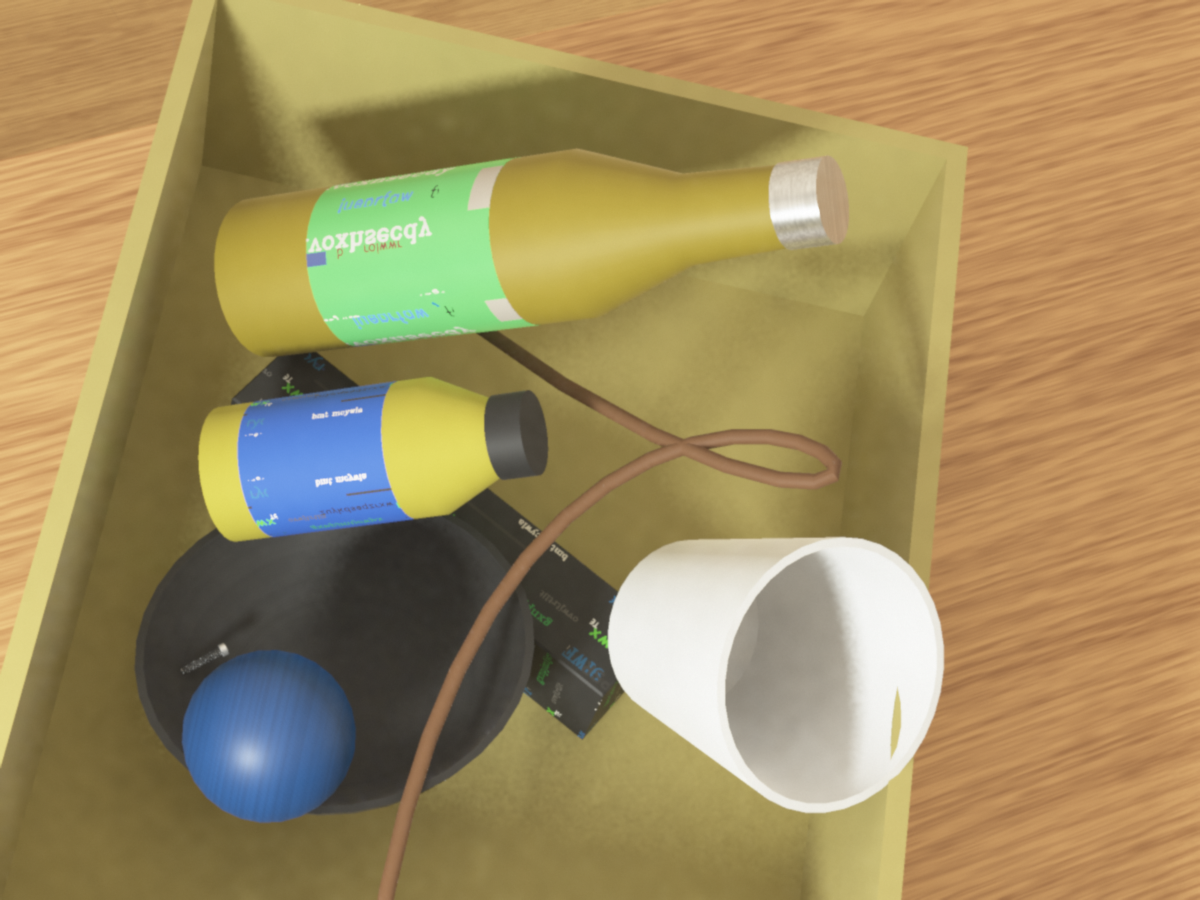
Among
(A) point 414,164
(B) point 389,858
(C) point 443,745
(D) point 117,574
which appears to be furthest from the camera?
(A) point 414,164

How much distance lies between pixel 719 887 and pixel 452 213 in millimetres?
269

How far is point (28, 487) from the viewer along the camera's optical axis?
39.27 inches

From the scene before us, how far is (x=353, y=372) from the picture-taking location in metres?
1.045

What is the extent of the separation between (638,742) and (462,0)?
1.378 metres

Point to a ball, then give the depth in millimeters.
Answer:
(268,736), 834 millimeters

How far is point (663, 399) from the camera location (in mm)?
1066

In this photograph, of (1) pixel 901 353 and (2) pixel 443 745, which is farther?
(1) pixel 901 353

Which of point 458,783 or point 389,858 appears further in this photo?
point 458,783

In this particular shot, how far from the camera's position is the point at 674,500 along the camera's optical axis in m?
1.044

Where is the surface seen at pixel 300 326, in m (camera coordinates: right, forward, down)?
(-0.109, 0.950, -0.045)

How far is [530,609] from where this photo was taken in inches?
37.85

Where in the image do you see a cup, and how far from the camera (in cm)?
(783,660), 93.2 cm

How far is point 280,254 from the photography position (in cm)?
94.2

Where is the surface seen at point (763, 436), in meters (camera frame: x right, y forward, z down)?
(0.057, 0.909, -0.005)

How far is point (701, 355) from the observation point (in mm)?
1079

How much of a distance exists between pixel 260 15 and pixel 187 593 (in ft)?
0.728

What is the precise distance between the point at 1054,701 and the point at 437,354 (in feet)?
0.930

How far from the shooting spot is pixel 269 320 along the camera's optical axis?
0.952 metres
